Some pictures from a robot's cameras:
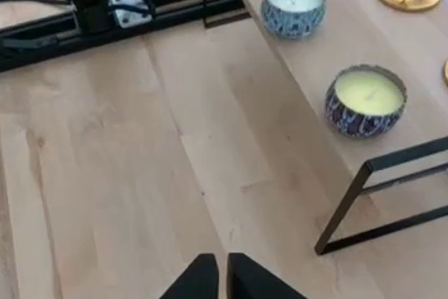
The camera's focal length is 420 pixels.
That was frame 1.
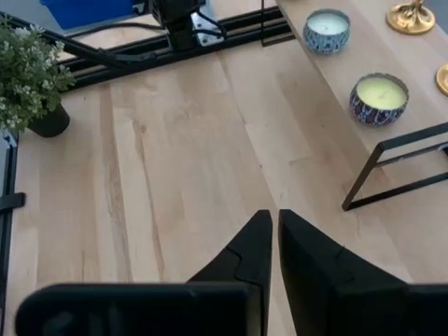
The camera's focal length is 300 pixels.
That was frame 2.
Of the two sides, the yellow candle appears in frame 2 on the right.
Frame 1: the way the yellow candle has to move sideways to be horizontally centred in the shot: left.
